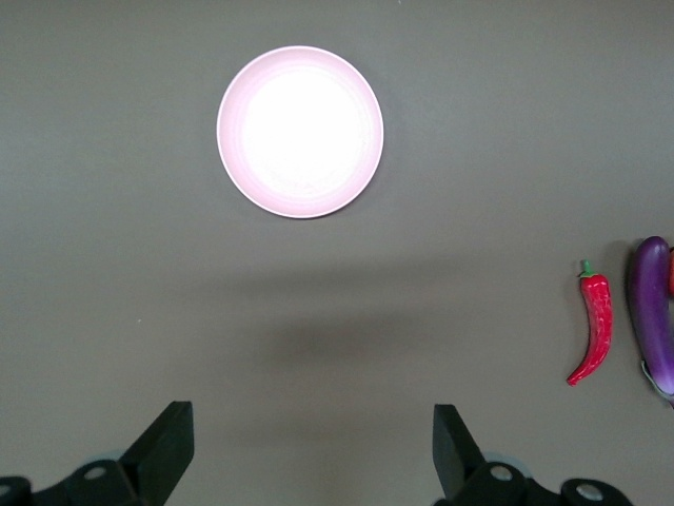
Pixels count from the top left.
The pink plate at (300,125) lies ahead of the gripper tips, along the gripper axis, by 35 cm.
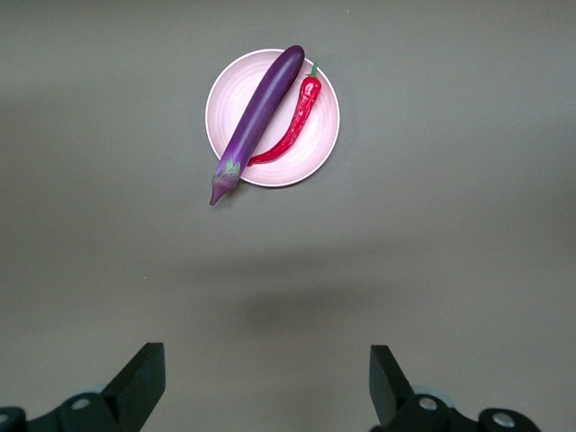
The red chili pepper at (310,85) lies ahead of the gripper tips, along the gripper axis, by 35 cm.
